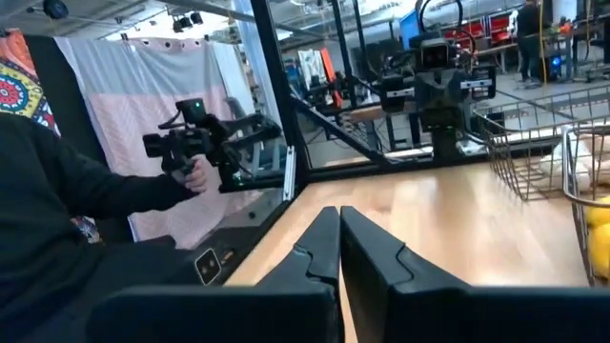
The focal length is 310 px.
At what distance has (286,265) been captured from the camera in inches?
2.65

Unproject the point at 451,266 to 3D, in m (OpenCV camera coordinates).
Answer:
(0.175, 0.113, 0.373)

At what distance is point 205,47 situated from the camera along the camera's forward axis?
323.5 centimetres

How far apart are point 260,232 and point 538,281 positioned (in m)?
0.427

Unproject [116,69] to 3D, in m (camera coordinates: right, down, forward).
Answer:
(-1.385, -0.758, 2.245)

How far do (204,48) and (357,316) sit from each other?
358.9cm

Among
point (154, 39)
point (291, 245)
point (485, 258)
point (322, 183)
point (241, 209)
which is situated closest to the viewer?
point (485, 258)

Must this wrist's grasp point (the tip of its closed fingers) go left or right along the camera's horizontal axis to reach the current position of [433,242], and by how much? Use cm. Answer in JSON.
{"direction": "right", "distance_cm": 16.4}

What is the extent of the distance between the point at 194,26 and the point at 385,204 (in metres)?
4.166

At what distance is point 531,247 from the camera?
0.371m

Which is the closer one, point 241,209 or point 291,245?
point 291,245

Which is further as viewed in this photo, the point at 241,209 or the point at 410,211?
the point at 241,209

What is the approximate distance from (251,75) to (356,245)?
4099 mm

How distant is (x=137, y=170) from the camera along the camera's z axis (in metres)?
2.270

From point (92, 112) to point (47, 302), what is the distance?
6.431ft

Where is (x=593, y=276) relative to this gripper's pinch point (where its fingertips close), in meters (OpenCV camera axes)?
(0.270, 0.083, 0.192)

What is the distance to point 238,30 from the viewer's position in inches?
154.22

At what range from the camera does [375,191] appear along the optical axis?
0.653 m

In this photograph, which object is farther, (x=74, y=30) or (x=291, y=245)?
(x=74, y=30)

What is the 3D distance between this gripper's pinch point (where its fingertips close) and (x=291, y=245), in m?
0.425

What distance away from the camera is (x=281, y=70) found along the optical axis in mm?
760

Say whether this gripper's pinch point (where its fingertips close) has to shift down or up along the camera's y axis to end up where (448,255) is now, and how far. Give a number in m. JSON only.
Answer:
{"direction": "down", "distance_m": 0.087}

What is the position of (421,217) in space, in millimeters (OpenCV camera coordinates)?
(187, 73, 504)

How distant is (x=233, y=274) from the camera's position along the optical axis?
1.552ft

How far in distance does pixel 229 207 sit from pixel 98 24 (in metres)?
2.890

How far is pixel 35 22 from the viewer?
3.368 m

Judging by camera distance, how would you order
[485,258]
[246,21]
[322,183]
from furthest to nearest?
[246,21]
[322,183]
[485,258]
